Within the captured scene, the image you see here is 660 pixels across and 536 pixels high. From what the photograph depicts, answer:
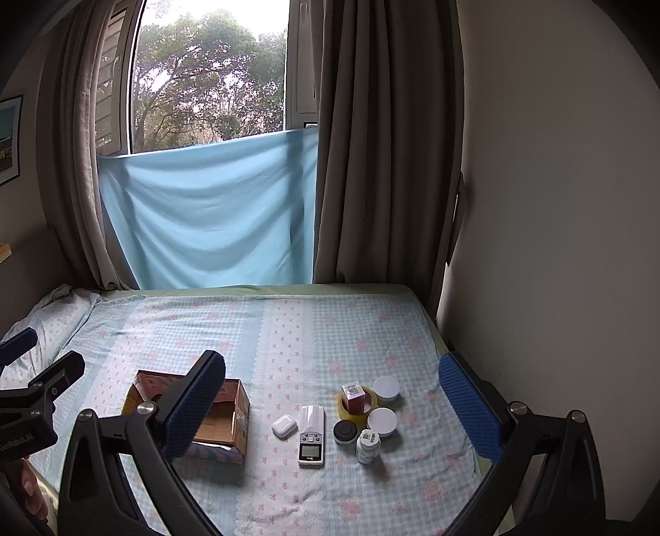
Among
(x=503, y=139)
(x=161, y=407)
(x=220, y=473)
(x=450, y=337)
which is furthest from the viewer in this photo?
(x=450, y=337)

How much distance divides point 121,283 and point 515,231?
5.672 ft

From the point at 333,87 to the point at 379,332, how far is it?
0.882 m

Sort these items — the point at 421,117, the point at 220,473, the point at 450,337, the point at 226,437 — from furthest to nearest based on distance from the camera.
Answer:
the point at 450,337 → the point at 421,117 → the point at 226,437 → the point at 220,473

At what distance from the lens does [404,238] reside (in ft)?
3.288

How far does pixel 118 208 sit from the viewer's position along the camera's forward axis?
991mm

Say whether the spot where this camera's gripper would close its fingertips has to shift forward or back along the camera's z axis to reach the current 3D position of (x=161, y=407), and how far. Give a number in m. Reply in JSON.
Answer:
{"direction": "back", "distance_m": 0.063}

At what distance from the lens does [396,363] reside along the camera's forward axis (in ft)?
2.227

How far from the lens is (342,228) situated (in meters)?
0.964

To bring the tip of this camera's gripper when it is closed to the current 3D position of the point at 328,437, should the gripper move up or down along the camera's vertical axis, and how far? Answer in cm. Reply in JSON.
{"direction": "down", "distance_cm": 32.1}

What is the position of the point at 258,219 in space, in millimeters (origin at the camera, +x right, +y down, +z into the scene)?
(-335, -286, 1130)

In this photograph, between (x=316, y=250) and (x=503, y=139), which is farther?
(x=316, y=250)

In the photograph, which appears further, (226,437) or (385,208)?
(385,208)

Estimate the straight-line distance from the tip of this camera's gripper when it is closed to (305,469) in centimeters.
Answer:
48.0

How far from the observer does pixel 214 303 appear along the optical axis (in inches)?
36.52

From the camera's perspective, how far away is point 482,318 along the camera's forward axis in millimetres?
753

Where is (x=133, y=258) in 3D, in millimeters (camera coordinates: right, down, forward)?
(-1138, -133, 1140)

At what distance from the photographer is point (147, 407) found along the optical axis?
0.064m

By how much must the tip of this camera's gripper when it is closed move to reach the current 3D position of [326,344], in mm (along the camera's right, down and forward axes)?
(-12, 157, 631)

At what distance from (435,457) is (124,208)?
168.4cm

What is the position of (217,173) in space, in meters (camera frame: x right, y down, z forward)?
(-0.517, -0.493, 1.004)

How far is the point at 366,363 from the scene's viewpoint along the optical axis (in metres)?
0.692

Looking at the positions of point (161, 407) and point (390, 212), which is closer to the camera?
point (161, 407)

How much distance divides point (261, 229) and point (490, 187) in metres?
0.977

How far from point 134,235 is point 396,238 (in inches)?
54.18

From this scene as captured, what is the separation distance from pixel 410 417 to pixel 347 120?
934mm

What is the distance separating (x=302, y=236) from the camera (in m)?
1.191
